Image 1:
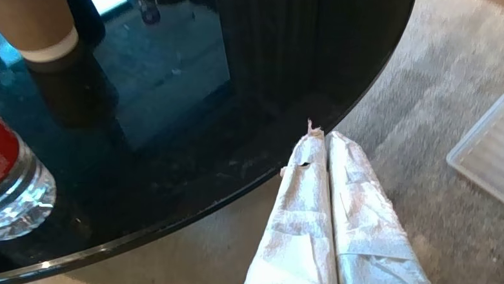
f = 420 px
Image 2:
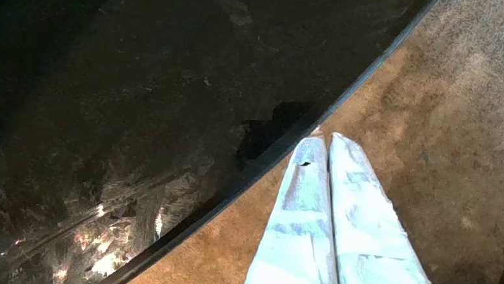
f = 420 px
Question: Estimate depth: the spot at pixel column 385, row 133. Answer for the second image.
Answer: Around 543 millimetres.

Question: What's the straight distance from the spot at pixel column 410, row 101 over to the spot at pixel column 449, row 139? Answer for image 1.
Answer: 127 millimetres

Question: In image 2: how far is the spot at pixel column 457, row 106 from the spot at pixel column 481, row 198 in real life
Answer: Roughly 127 millimetres.

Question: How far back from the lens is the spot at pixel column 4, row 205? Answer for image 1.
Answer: Roughly 283 millimetres from the viewpoint.

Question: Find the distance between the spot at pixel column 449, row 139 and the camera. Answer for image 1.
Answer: It's roughly 870 millimetres from the lens.

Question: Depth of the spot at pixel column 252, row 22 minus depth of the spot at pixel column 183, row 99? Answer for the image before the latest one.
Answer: 61 millimetres, approximately.

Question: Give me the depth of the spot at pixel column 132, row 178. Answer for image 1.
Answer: 342 millimetres or so.

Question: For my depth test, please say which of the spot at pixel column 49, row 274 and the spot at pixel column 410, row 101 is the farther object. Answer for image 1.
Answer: The spot at pixel column 410, row 101 is the farther one.

